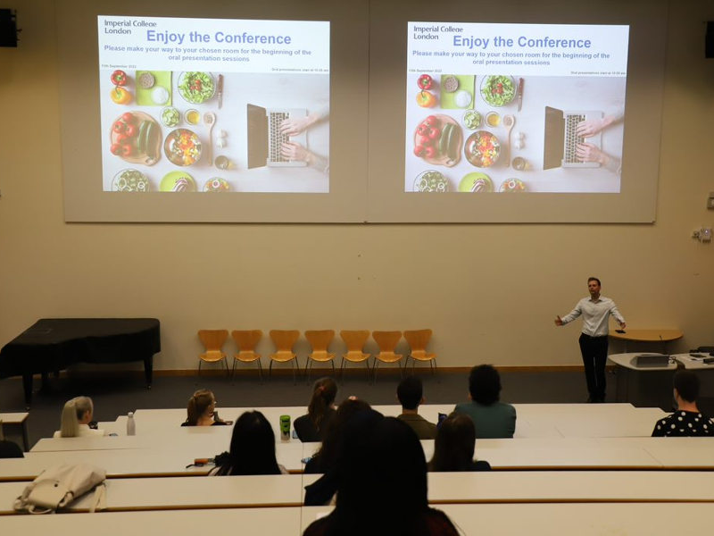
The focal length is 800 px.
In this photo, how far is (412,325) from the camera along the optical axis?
10000 mm

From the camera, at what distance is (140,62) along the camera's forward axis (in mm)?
9367

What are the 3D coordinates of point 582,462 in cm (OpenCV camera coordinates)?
(130, 112, 463)

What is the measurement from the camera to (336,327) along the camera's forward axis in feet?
32.7

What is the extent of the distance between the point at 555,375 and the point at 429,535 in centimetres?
836

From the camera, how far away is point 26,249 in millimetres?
9619

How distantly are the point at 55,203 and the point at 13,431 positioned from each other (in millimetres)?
3572

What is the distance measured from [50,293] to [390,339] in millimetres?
4139

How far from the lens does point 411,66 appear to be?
952 cm

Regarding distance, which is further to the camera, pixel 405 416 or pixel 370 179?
pixel 370 179

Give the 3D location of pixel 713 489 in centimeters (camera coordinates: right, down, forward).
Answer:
(177, 110, 397)

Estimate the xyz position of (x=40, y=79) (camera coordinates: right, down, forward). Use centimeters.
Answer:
(-366, -218, 934)

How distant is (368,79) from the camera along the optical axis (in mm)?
9507

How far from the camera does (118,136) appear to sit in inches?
374

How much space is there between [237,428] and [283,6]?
644 cm

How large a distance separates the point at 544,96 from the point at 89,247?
227 inches

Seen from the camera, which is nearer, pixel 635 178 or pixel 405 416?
pixel 405 416

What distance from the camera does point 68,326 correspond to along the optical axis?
367 inches

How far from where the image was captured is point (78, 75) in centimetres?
934

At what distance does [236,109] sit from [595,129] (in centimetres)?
435

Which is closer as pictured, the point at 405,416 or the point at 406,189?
the point at 405,416
